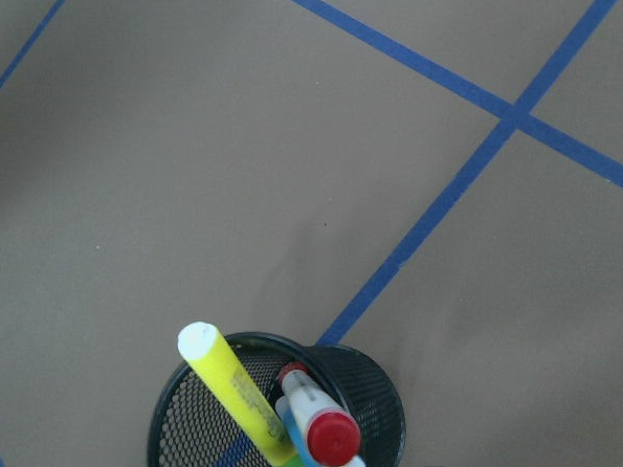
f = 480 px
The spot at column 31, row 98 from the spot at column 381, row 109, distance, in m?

Around 0.324 m

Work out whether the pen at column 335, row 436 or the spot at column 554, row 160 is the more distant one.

The spot at column 554, row 160

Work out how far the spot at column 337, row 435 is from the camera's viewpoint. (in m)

Around 0.142 m

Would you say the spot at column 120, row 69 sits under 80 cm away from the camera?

Yes

